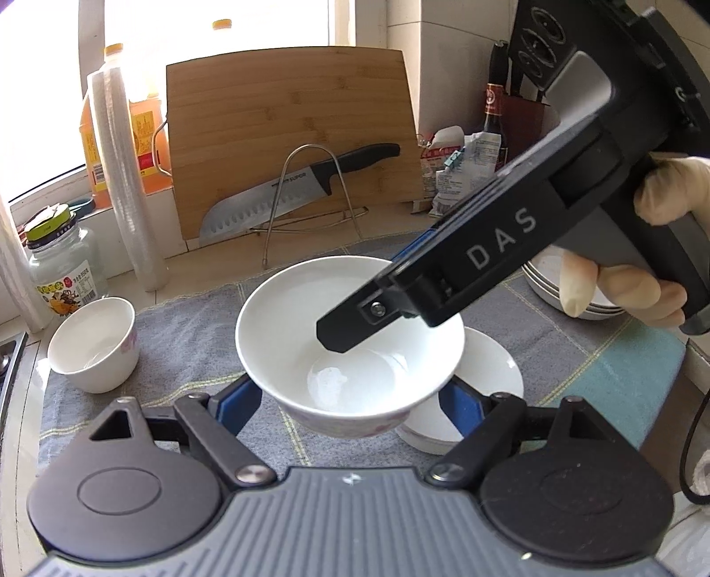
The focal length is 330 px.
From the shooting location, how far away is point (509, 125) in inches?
19.78

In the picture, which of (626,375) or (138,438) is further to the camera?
(626,375)

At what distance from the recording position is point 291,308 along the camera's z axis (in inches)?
7.08

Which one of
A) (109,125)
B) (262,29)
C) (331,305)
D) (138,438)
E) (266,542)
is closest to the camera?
(266,542)

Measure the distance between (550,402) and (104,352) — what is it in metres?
0.45

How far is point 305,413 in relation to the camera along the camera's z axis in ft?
0.35

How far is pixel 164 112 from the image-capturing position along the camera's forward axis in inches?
13.95

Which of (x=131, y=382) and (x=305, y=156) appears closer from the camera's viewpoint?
(x=131, y=382)

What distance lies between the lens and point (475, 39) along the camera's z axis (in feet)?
1.54

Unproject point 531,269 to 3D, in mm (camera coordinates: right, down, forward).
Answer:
(212, -33, 349)

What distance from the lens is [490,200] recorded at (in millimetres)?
70

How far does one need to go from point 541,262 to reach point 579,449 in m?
0.41

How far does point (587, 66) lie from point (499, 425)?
12.1cm

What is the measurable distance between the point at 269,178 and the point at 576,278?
0.37 meters

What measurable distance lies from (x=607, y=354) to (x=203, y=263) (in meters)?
0.53

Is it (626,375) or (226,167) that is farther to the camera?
(226,167)

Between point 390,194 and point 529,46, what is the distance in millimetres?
360

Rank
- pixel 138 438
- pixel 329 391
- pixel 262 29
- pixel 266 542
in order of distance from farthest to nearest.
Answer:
pixel 262 29, pixel 329 391, pixel 138 438, pixel 266 542

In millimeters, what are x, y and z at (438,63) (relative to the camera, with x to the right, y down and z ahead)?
(157, -425, 478)

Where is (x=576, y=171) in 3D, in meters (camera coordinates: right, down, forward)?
(0.055, -0.031, 0.063)

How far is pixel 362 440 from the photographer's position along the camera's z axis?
0.23 m

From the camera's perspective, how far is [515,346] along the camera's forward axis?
0.31m

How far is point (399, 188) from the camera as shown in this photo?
1.515 feet
